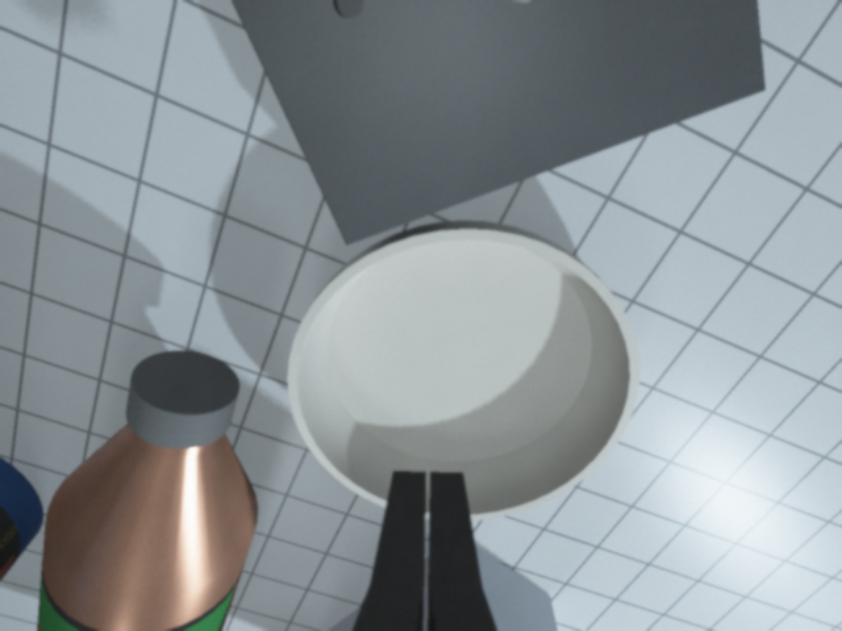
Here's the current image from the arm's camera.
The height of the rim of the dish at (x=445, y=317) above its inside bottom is 2 centimeters.
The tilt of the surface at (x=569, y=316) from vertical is 90 degrees.
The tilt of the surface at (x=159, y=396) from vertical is 0 degrees.
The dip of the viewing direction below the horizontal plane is 63 degrees.
